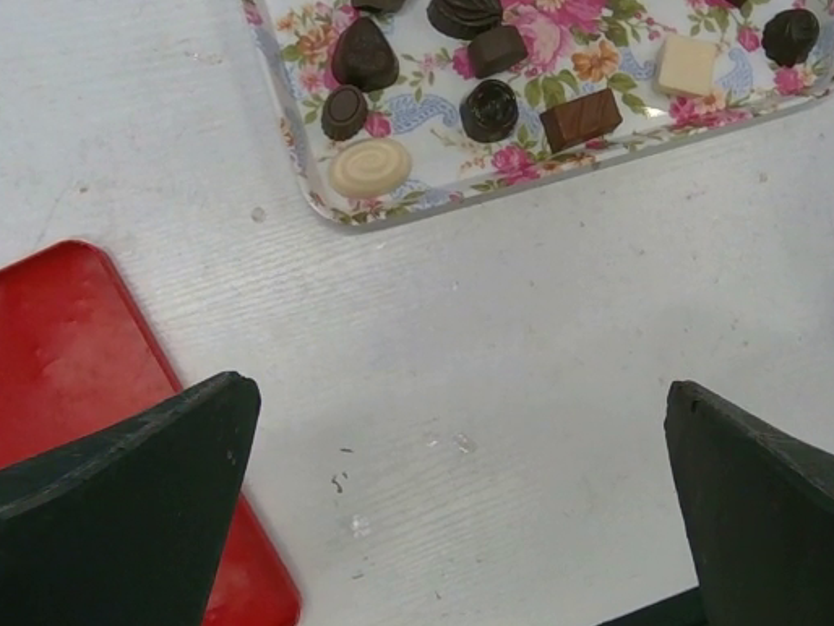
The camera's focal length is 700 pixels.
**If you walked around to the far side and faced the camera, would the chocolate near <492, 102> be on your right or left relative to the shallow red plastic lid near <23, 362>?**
Left

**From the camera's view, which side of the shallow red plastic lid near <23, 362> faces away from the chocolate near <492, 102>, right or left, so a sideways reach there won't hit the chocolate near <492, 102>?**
Left

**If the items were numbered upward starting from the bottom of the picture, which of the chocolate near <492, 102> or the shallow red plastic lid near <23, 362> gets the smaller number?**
The shallow red plastic lid

